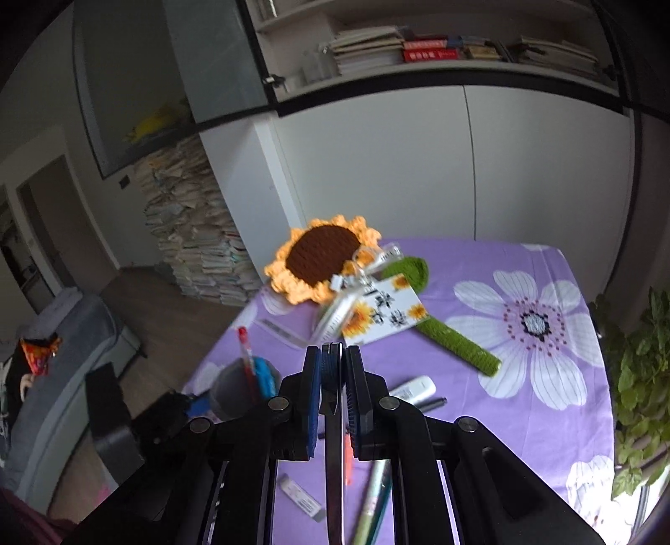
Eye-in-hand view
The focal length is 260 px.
what depth is the card at
Report lengths in inches. Answer: 13.0 inches
Before I pick it up, is the card wider than 9 inches? Write 1 for yes and 0 for no. Answer: 0
